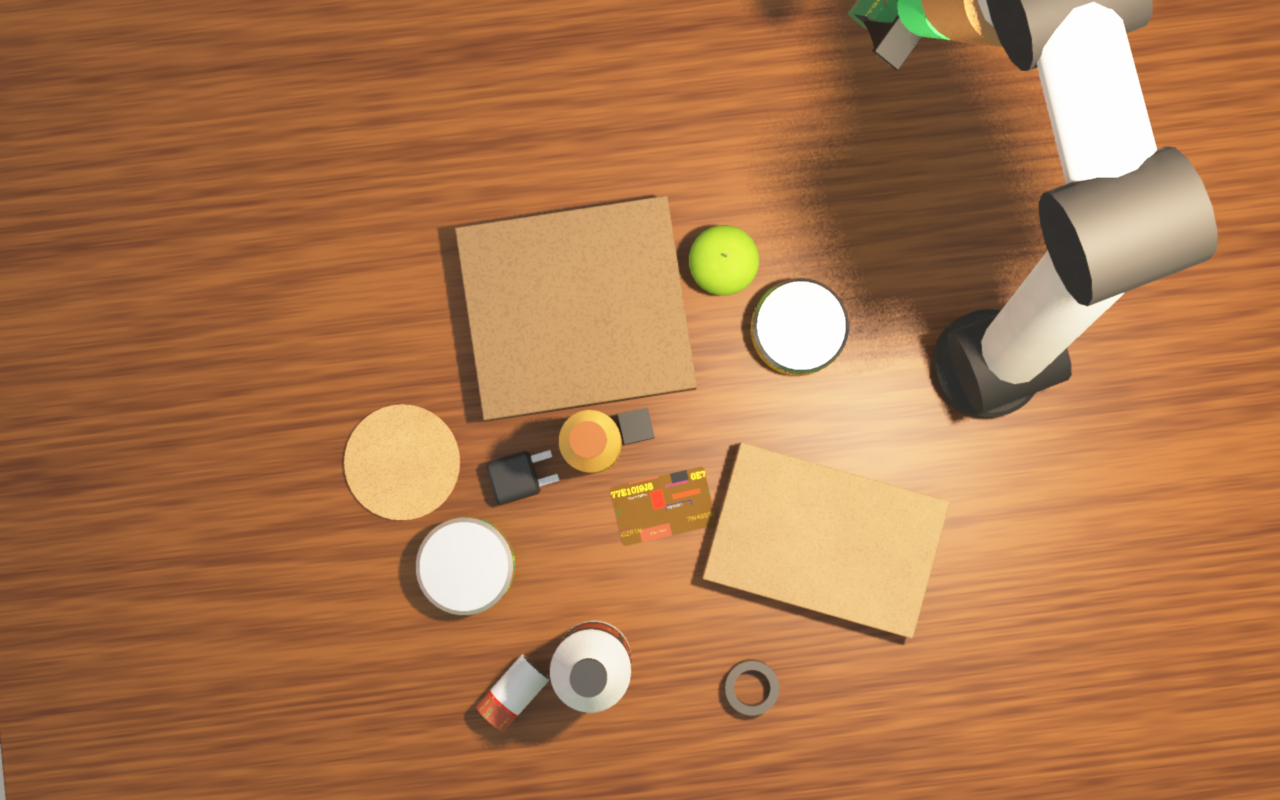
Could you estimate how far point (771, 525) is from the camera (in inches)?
58.77

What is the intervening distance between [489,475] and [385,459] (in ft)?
0.319

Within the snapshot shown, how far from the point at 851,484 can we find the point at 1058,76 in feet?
1.773

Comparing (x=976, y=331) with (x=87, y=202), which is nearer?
(x=976, y=331)

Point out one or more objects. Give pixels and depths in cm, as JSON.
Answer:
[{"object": "box", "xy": [825, 540], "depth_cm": 149.2}, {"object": "battery", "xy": [512, 693], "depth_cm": 148.5}]

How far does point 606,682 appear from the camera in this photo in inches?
53.28

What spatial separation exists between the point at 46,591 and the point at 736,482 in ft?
2.040

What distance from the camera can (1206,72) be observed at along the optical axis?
1547mm

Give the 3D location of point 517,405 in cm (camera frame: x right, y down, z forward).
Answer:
(-10.7, 0.5, 149.6)

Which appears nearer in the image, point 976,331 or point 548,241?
point 976,331

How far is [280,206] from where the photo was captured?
1.541 meters

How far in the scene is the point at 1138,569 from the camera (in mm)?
1524

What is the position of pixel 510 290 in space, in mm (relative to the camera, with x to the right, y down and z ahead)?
(-114, -96, 1502)

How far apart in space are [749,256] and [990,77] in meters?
0.284

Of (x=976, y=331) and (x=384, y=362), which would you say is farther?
(x=384, y=362)

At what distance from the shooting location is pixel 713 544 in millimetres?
1492

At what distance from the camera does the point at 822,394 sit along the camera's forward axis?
1532 mm

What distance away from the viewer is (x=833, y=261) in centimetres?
153.8
